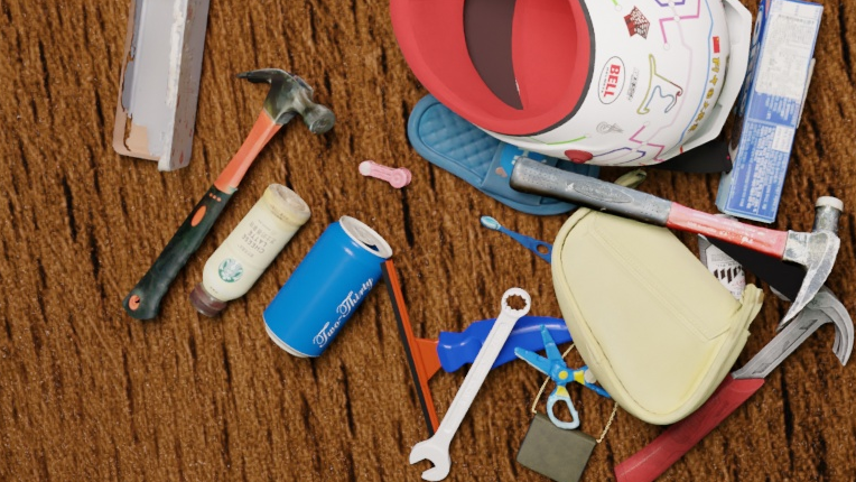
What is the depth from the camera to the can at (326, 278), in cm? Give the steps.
Edges: (371, 228), (280, 348)
Real size across the view ≈ 16.3 cm
Size in the image = √((371 − 280)² + (348 − 228)²) = 151 px
Focal length ≈ 1030 px
Distance = focal length × real size / size in the image = 1030 × 16.3 / 151 = 111.2 cm
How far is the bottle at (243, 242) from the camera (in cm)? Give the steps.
Edges: (295, 192), (197, 310)
Real size across the view ≈ 16.9 cm
Size in the image = √((295 − 197)² + (310 − 192)²) = 153 px
Distance = focal length × real size / size in the image = 1030 × 16.9 / 153 = 113.8 cm
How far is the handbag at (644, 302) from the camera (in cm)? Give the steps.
Edges: (552, 244), (736, 362)
Real size across the view ≈ 22.3 cm
Size in the image = √((736 − 552)² + (362 − 244)²) = 219 px
Distance = focal length × real size / size in the image = 1030 × 22.3 / 219 = 104.9 cm
